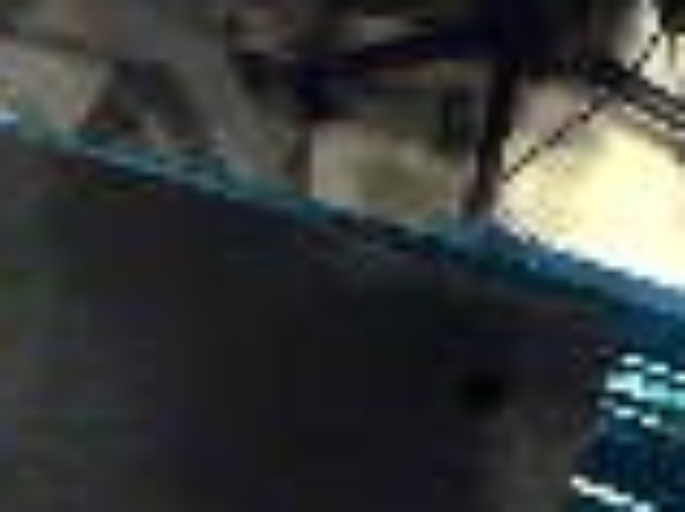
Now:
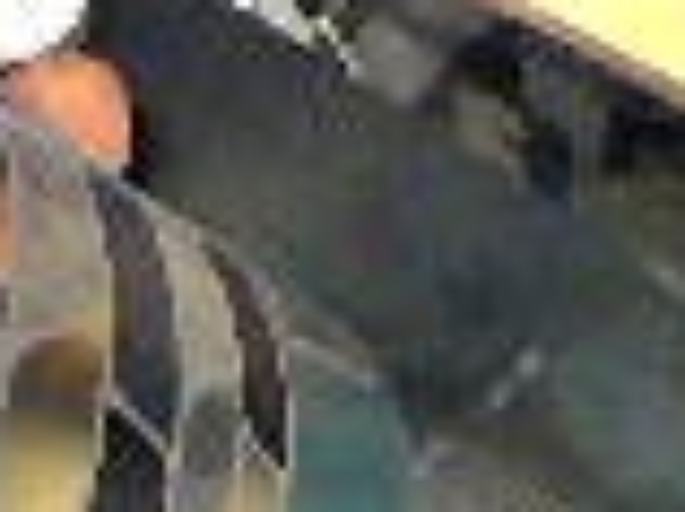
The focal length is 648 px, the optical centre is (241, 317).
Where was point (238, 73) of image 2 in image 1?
out of view
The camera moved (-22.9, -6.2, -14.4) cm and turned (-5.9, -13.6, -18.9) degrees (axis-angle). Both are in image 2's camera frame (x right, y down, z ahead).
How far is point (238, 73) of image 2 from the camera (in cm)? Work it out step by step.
Same point in image 1: out of view, so can't triangulate
Estimated depth ≈ 52.9 cm
